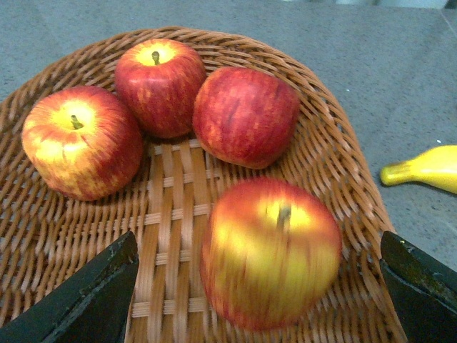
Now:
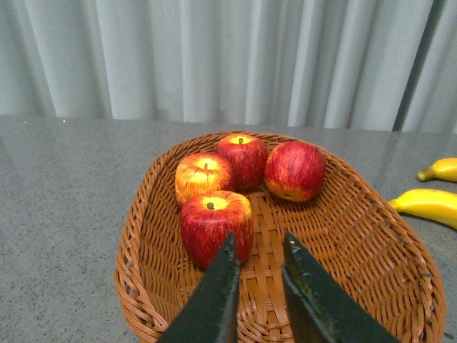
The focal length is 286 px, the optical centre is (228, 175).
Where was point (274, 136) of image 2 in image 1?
[229, 39]
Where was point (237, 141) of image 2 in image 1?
[148, 58]
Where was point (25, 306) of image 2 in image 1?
out of view
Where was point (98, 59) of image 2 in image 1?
out of view
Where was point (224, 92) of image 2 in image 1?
out of view
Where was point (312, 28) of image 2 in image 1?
out of view
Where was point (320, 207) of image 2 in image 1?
[286, 177]
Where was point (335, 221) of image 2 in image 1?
hidden
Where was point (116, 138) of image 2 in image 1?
[19, 25]
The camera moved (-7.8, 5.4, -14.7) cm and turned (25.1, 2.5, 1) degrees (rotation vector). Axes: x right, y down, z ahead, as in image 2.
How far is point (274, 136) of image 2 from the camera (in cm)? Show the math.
Same point in image 1: (229, 39)
Lens distortion: small
Corrected for the turn = (229, 39) rotated by (-25.1, -2.5, -1) degrees = (216, 173)
Disparity in x = 216 - 274 = -58 px
Pixels from centre = 216 - 228 = -12 px
Depth = (focal length · move right - pixels from centre · move ahead) / disparity = (286 · (-7.8) - (-12) · (-14.7)) / (-58) = (-2230.8 - 176.4) / (-58) = -2407.2 / (-58) = 41.5 cm
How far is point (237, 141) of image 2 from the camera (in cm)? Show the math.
Same point in image 1: (148, 58)
Lens distortion: small
Corrected for the turn = (148, 58) rotated by (-25.1, -2.5, -1) degrees = (140, 190)
Disparity in x = 140 - 237 = -97 px
Pixels from centre = 140 - 228 = -88 px
Depth = (focal length · move right - pixels from centre · move ahead) / disparity = (286 · (-7.8) - (-88) · (-14.7)) / (-97) = (-2230.8 - 1293.6) / (-97) = -3524.4 / (-97) = 36.3 cm
